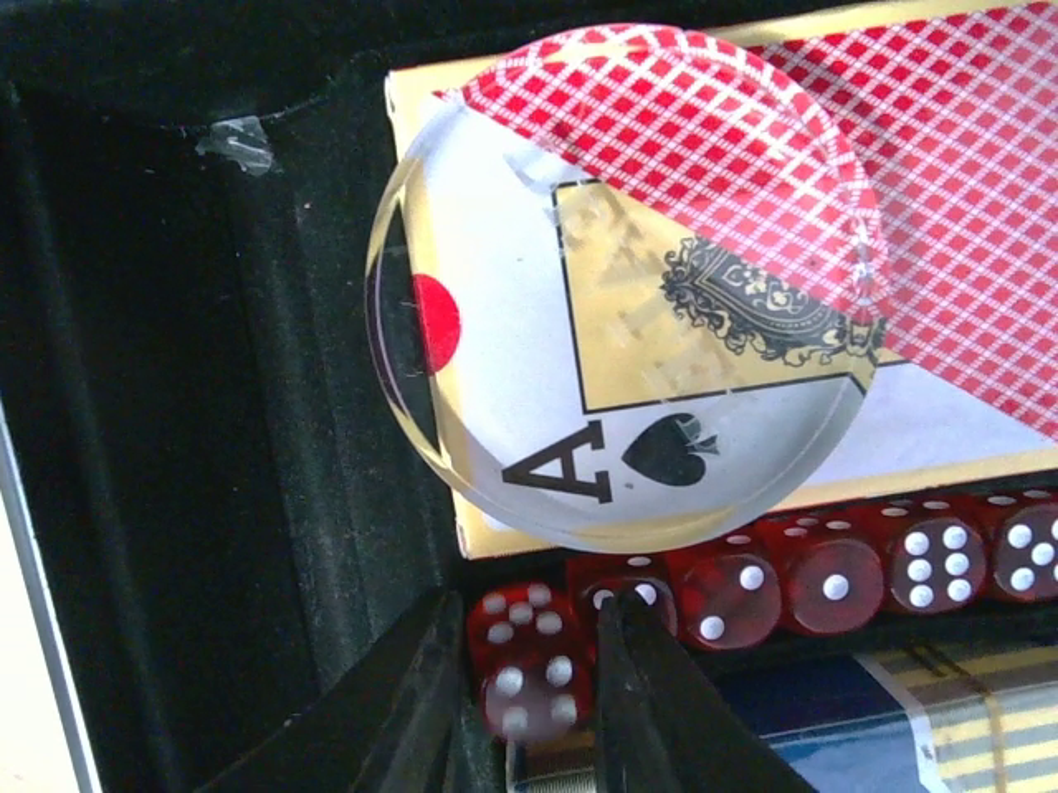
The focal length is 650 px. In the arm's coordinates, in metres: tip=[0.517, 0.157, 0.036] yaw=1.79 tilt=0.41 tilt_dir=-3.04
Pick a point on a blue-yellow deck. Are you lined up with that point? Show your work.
Blue-yellow deck: pixel (926, 694)
Where the gripper would land: (538, 613)
Error right in the picture ≈ 0.057 m
Error up in the picture ≈ -0.012 m
Picture right, in the arm's axes = (cos(yaw), sin(yaw)) = (cos(1.79), sin(1.79)) = (-0.217, 0.976)
Picture up, in the arm's axes = (-sin(yaw), cos(yaw)) = (-0.976, -0.217)
Move = error right × picture right + error up × picture up = 0.057 × (-0.217, 0.976) + (-0.012) × (-0.976, -0.217) = (-0.001, 0.058) m
New position = tip + move = (0.517, 0.157) + (-0.001, 0.058) = (0.516, 0.215) m
Length of the move = √((-0.001)² + 0.058²) = 0.058 m
Lined up (within 0.02 m)? 0.058 ≥ 0.02, so no
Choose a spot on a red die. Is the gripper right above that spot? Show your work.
Red die: pixel (526, 661)
Where the gripper would land: (538, 613)
Error right in the picture ≈ -0.002 m
Error up in the picture ≈ -0.005 m
Picture right, in the arm's axes = (cos(yaw), sin(yaw)) = (cos(1.79), sin(1.79)) = (-0.217, 0.976)
Picture up, in the arm's axes = (-sin(yaw), cos(yaw)) = (-0.976, -0.217)
Move = error right × picture right + error up × picture up = -0.002 × (-0.217, 0.976) + (-0.005) × (-0.976, -0.217) = (0.005, -0.001) m
New position = tip + move = (0.517, 0.157) + (0.005, -0.001) = (0.522, 0.156) m
Length of the move = √(0.005² + (-0.001)²) = 0.005 m
Lined up (within 0.02 m)? 0.005 < 0.02, so yes
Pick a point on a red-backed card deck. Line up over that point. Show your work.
Red-backed card deck: pixel (992, 199)
Where the gripper would land: (538, 613)
Error right in the picture ≈ 0.059 m
Error up in the picture ≈ 0.059 m
Picture right, in the arm's axes = (cos(yaw), sin(yaw)) = (cos(1.79), sin(1.79)) = (-0.217, 0.976)
Picture up, in the arm's axes = (-sin(yaw), cos(yaw)) = (-0.976, -0.217)
Move = error right × picture right + error up × picture up = 0.059 × (-0.217, 0.976) + 0.059 × (-0.976, -0.217) = (-0.070, 0.045) m
New position = tip + move = (0.517, 0.157) + (-0.070, 0.045) = (0.447, 0.202) m
Length of the move = √((-0.070)² + 0.045²) = 0.083 m
Lined up to begin with (within 0.02 m)? 0.083 ≥ 0.02, so no
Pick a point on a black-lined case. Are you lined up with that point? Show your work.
Black-lined case: pixel (166, 413)
Where the gripper would land: (538, 613)
Error right in the picture ≈ -0.055 m
Error up in the picture ≈ 0.031 m
Picture right, in the arm's axes = (cos(yaw), sin(yaw)) = (cos(1.79), sin(1.79)) = (-0.217, 0.976)
Picture up, in the arm's axes = (-sin(yaw), cos(yaw)) = (-0.976, -0.217)
Move = error right × picture right + error up × picture up = -0.055 × (-0.217, 0.976) + 0.031 × (-0.976, -0.217) = (-0.018, -0.060) m
New position = tip + move = (0.517, 0.157) + (-0.018, -0.060) = (0.499, 0.097) m
Length of the move = √((-0.018)² + (-0.060)²) = 0.063 m
Lined up (within 0.02 m)? 0.063 ≥ 0.02, so no
